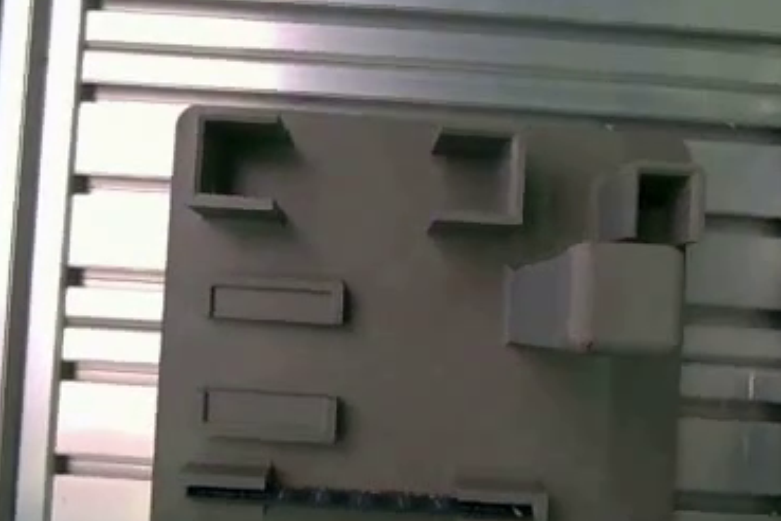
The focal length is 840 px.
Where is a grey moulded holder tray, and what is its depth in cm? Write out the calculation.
Pixel: (420, 342)
Endpoints: (161, 351), (676, 380)
Size in pixels = sqrt((676 - 161)**2 + (380 - 351)**2) = 516 px
Real size ~ 21.7 cm
Distance from the camera = focal length * real size / size in pixels = 840 * 21.7 / 516 = 35.3 cm
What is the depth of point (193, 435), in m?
0.346
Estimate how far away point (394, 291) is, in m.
0.350
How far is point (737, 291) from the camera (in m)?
0.358
